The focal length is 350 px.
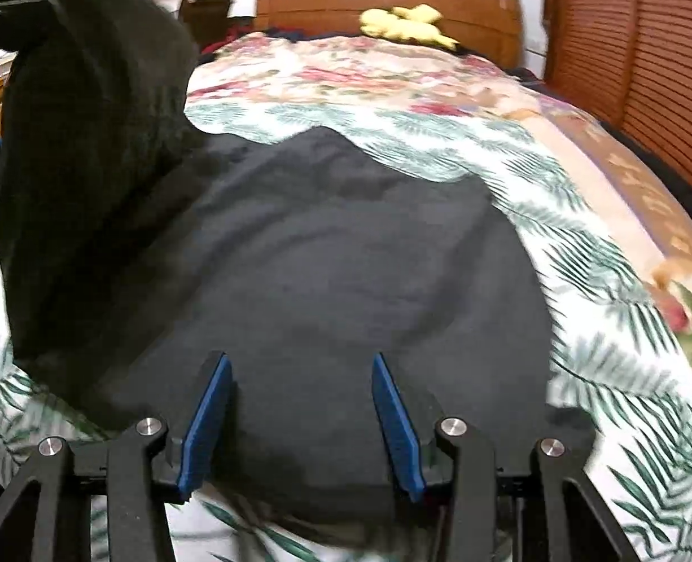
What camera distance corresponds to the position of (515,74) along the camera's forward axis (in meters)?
1.160

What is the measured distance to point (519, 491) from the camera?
0.067 metres

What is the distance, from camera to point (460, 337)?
0.154m

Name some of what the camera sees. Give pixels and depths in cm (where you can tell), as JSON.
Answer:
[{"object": "bedspread", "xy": [620, 347]}, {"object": "black garment", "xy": [310, 257]}, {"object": "yellow plush toy", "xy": [403, 23], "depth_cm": 122.8}]

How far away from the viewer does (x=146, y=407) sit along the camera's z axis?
116mm

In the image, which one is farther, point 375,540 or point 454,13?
point 454,13

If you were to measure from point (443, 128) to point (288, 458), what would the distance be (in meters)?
0.519

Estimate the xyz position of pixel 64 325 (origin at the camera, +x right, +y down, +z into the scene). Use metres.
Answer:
(-0.138, 0.023, 0.130)

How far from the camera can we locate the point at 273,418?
4.51 inches

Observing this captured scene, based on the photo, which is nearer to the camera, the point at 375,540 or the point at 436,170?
the point at 375,540

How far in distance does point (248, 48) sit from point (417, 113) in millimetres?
1080

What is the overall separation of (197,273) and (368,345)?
0.089m

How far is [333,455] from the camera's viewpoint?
0.353 ft

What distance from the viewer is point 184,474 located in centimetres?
6.0

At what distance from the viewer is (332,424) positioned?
0.115 meters

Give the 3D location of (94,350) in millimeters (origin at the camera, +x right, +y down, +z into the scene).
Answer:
(-116, 33, 129)
